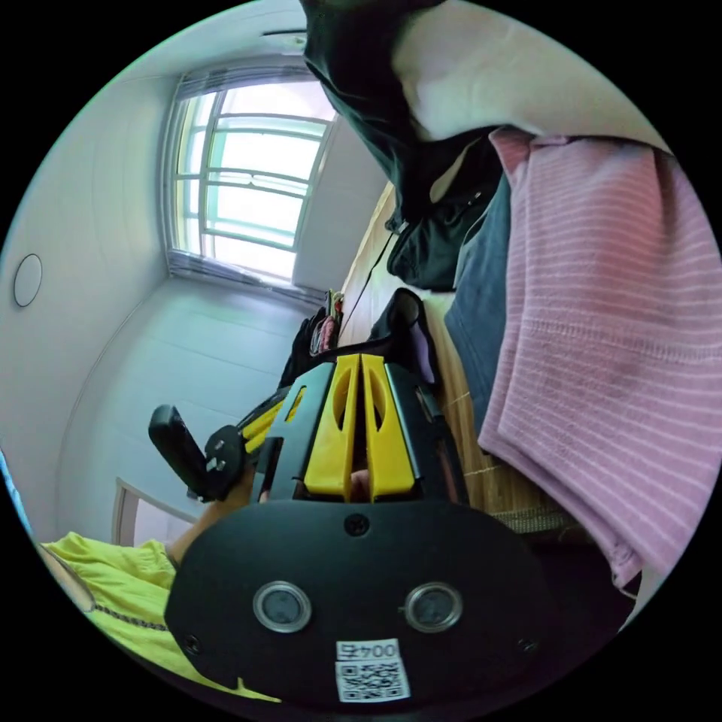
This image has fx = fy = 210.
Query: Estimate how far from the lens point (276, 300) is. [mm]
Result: 2521
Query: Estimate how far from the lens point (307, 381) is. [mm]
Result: 98
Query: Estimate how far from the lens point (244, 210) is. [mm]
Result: 1787
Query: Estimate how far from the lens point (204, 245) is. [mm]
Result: 2031
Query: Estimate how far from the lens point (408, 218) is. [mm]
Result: 358
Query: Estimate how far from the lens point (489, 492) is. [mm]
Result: 113
